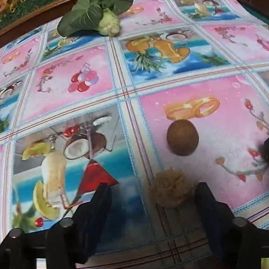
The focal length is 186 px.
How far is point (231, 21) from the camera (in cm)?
29.0
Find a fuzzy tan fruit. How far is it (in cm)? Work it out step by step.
Pixel: (171, 188)
Edges: (153, 199), (187, 176)
Apparent size = sqrt((187 - 153)**2 + (199 - 176)**2) = 41 px
Physical size ~ 2.7 cm
Depth = focal length * physical size / apparent size = 186 * 2.7 / 41 = 12.2 cm
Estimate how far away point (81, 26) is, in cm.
26.2
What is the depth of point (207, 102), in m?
0.170
